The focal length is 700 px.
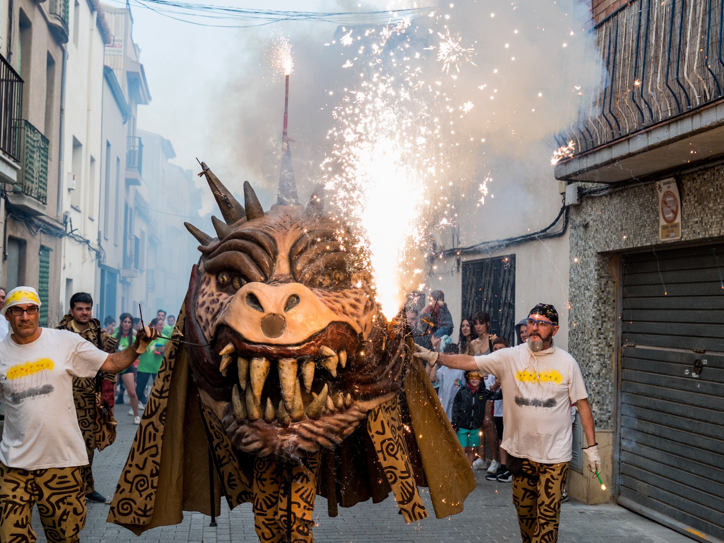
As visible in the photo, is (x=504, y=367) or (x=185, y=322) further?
(x=504, y=367)

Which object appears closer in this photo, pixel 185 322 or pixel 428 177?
pixel 185 322

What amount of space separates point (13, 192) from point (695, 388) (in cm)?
970

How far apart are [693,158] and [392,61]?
8.03 feet

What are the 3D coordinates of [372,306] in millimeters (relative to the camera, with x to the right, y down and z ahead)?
(50, 172, 3400)

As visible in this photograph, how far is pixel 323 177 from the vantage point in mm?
4470

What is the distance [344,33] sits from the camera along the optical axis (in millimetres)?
4610

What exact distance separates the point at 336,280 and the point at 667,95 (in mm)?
3601

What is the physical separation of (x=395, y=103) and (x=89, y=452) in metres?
3.62

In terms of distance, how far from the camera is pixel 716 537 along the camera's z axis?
5334mm

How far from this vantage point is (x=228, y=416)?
3.04m

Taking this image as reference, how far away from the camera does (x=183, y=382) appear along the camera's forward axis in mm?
3777

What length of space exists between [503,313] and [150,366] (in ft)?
18.6

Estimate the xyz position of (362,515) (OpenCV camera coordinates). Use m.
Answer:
(0.00, 2.13, 6.09)

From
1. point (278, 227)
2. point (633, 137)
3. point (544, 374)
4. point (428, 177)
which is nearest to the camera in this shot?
point (278, 227)

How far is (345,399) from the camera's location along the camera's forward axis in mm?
3172

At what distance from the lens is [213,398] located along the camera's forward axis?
10.8 feet

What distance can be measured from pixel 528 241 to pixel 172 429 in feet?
16.9

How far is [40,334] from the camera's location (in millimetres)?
3787

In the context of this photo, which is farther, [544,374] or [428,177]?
[428,177]

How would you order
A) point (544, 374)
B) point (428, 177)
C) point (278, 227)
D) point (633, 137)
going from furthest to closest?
1. point (428, 177)
2. point (633, 137)
3. point (544, 374)
4. point (278, 227)

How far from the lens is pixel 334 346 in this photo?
3.04m

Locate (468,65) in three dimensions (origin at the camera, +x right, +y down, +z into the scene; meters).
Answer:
(0.89, -1.73, 5.85)
